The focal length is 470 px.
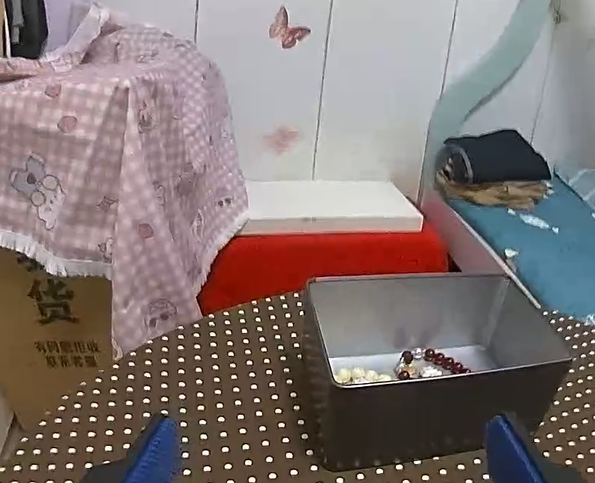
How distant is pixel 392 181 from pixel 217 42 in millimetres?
758

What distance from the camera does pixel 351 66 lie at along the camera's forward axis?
4.644ft

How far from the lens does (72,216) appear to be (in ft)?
2.250

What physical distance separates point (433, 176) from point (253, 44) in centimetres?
73.0

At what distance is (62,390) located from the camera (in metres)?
0.925

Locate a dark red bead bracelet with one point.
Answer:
(448,361)

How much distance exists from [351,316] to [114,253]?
0.510 metres

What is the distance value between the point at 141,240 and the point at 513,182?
112.2 centimetres

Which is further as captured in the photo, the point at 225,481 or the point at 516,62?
the point at 516,62

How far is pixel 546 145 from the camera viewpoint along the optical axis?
1.599m

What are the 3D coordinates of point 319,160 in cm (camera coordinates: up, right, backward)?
(27.1, 7.2, -155.7)

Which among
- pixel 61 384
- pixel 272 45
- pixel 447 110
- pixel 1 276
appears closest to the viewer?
pixel 1 276

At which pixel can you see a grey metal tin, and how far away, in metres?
(433, 418), 0.226 metres

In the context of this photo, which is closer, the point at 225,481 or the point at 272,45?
the point at 225,481

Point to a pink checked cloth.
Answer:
(70, 153)

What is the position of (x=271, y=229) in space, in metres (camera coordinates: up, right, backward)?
(0.033, -0.072, -1.291)

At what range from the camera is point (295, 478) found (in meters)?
0.232

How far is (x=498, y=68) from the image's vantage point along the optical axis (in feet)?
4.661

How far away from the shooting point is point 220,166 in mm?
1256

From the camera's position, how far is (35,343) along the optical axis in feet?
2.835
